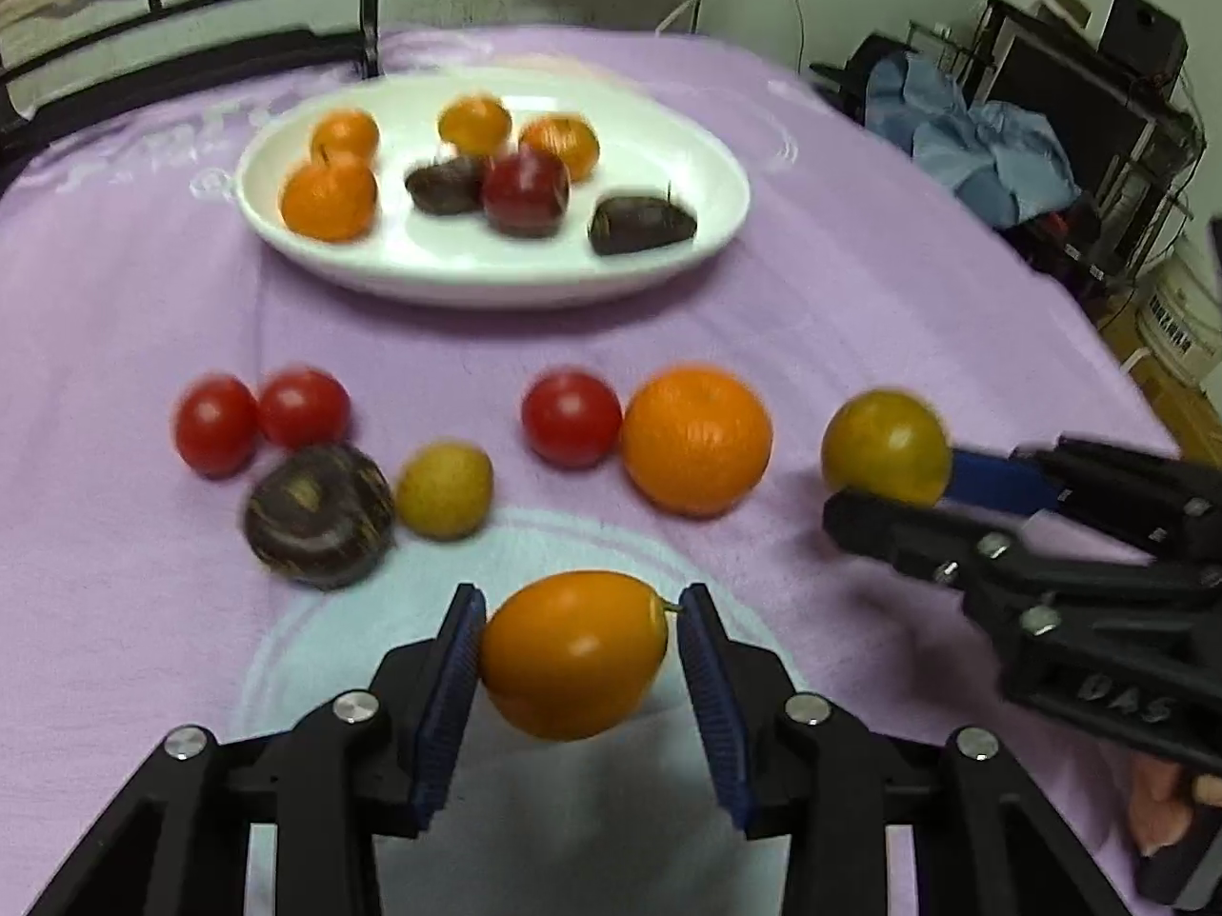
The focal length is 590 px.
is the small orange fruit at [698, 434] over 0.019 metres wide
Yep
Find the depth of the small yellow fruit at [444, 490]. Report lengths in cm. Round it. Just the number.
15
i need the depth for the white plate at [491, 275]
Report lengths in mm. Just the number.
183
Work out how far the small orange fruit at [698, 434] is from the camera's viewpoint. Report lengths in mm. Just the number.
153
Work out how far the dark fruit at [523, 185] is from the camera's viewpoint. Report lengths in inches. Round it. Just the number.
9
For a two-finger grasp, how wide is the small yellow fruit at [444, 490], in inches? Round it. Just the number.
1
